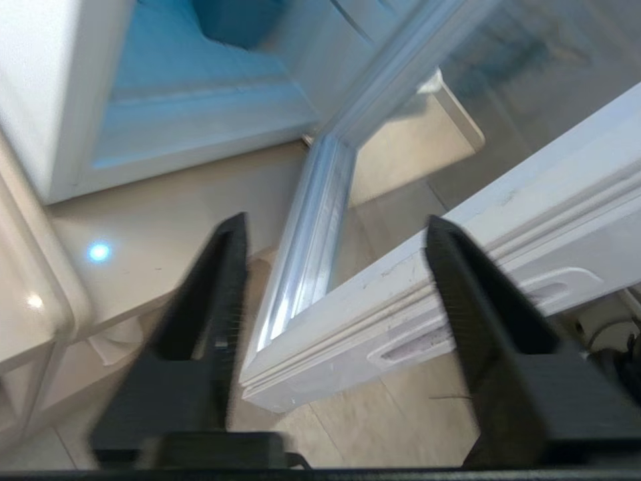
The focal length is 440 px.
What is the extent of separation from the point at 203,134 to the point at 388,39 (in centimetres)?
22.5

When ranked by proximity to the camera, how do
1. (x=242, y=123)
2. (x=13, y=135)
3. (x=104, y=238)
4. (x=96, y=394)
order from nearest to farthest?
(x=13, y=135), (x=104, y=238), (x=242, y=123), (x=96, y=394)

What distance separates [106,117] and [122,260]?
0.446 ft

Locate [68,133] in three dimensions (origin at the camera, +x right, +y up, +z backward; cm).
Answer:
(-18.0, 7.6, -30.2)

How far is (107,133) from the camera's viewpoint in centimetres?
39.6

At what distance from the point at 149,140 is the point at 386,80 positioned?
0.877 ft

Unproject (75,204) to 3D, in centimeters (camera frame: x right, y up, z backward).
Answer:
(-23.1, 3.3, -39.8)

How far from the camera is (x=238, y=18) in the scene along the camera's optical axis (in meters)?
0.511

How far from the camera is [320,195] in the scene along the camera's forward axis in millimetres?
553

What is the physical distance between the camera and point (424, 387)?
5.688 feet

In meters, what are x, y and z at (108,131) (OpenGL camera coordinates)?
(-0.198, 0.102, -0.398)

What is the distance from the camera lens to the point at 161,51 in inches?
19.21

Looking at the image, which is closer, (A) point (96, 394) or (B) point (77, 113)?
(B) point (77, 113)

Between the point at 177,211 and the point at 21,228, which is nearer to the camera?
the point at 21,228

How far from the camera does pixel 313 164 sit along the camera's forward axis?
58.5cm

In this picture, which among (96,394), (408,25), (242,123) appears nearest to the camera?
(408,25)

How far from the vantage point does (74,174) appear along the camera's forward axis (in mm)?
352

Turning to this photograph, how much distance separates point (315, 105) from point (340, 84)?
47 mm

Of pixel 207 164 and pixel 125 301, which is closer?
pixel 125 301

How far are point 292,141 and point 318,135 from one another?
5.0cm

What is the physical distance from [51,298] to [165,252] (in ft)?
0.393

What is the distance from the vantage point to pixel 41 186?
1.124 feet

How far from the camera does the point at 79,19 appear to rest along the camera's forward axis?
231mm
